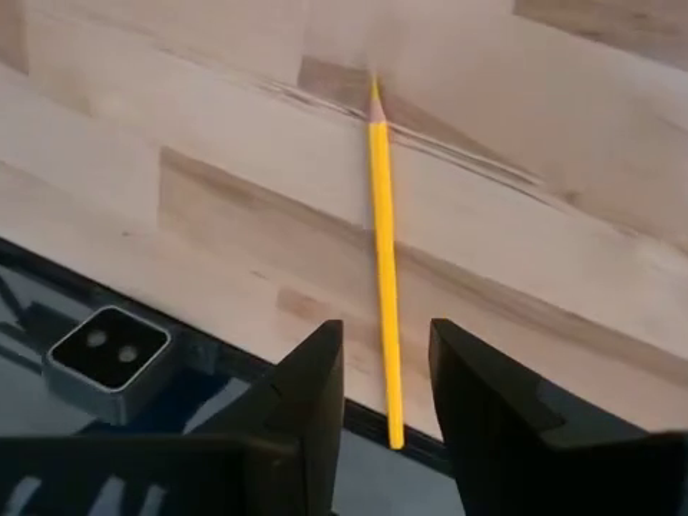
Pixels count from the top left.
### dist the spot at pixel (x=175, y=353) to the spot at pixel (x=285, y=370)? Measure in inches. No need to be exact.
7

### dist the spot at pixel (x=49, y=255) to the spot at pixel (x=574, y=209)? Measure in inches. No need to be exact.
11

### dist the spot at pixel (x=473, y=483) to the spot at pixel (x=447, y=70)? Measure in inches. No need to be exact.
5

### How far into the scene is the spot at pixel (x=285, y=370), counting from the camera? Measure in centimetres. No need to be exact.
8

